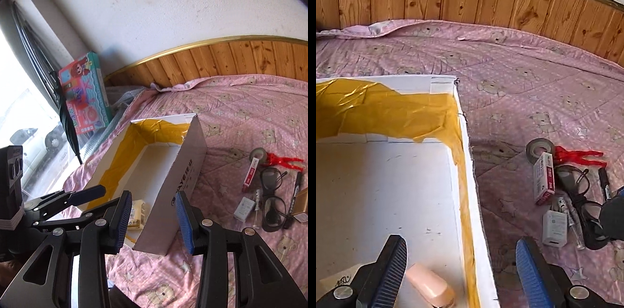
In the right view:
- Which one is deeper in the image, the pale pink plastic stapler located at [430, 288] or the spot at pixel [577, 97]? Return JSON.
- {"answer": "spot at pixel [577, 97]"}
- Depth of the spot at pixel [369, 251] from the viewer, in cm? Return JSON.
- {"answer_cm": 28.2}
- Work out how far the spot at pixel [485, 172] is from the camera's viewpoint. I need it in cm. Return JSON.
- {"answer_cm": 39.1}
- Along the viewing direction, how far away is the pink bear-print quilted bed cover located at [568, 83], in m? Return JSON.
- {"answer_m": 0.628}
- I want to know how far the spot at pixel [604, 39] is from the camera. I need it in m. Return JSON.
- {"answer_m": 0.666}
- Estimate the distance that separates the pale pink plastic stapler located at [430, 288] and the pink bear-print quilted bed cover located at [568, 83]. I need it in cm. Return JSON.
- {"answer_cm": 58.2}
